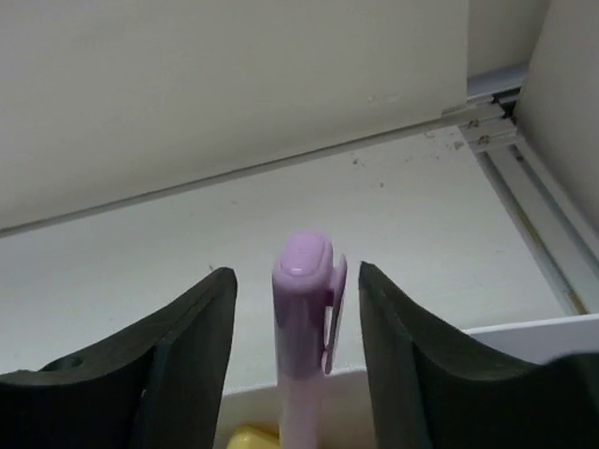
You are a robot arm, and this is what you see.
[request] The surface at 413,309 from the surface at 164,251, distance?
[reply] 381 mm
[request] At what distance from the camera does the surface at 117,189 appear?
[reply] 530 mm
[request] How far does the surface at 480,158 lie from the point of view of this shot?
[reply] 445 mm
